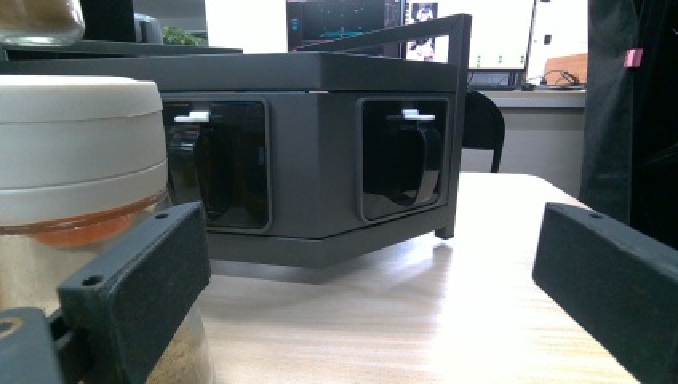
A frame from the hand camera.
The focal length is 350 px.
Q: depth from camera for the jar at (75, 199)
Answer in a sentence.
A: The jar at (75, 199) sits 0.091 metres from the camera.
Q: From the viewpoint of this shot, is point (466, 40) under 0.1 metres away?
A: no
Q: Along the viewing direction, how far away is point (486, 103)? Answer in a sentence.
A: The camera is separated from point (486, 103) by 0.954 metres.
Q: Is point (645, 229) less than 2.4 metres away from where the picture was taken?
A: yes
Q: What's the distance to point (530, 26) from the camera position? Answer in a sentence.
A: Measured from the camera, point (530, 26) is 1.646 metres away.
